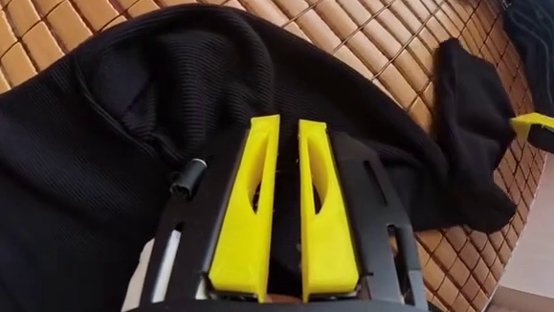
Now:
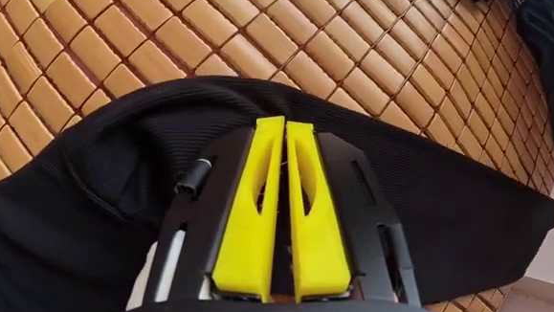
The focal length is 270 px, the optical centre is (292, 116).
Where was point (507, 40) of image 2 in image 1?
[495, 35]
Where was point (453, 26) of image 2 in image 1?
[445, 12]
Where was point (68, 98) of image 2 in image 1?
[89, 21]
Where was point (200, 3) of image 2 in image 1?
out of view
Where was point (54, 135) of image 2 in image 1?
[67, 54]
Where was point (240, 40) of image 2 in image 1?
out of view
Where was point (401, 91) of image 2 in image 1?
[398, 57]
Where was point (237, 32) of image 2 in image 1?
out of view
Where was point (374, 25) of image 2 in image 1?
out of view
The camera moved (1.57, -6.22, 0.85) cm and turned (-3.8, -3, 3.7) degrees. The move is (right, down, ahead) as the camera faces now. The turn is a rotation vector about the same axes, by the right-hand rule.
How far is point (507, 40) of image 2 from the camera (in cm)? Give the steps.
In image 1: (495, 35)
Lens distortion: too large to triangulate
Estimated depth ≈ 32.3 cm
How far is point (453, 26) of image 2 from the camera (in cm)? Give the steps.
In image 1: (445, 12)
Lens distortion: too large to triangulate
Estimated depth ≈ 28.5 cm
